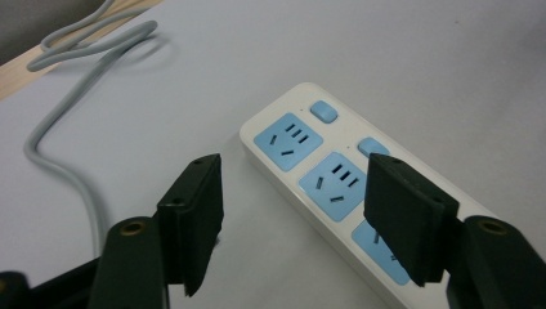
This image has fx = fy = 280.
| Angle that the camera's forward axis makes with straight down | 30° |
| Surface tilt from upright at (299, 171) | 89° |
